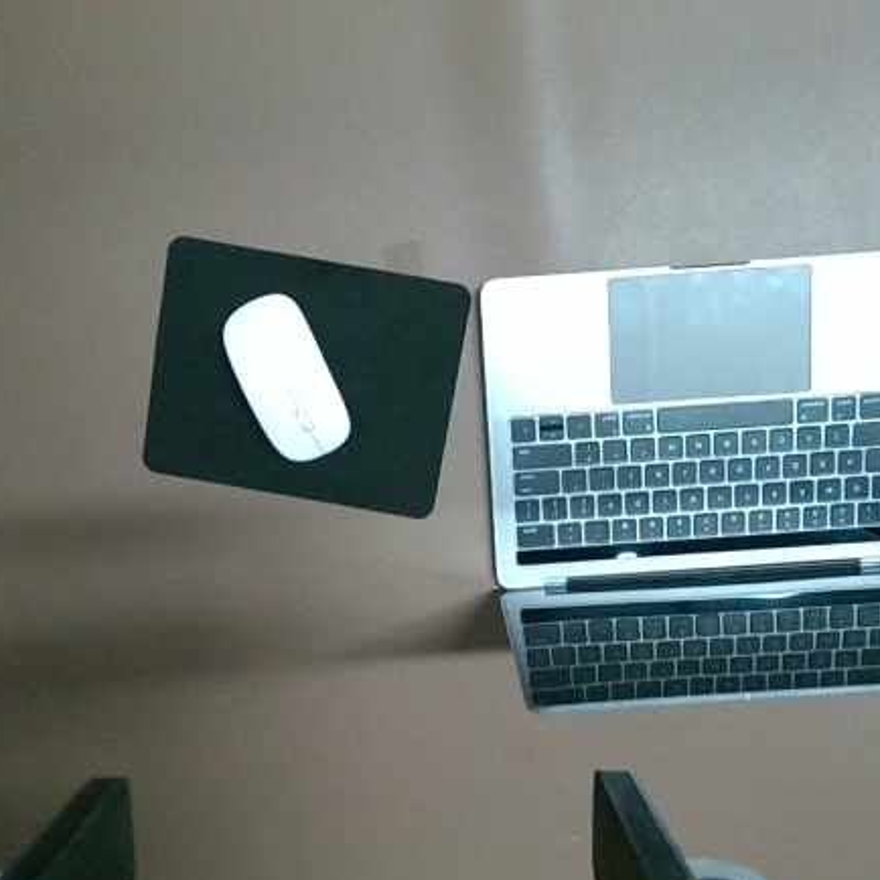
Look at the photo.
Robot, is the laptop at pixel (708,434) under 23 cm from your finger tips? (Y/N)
N
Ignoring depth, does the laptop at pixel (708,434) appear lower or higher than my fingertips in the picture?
higher
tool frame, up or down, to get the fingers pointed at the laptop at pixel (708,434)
up
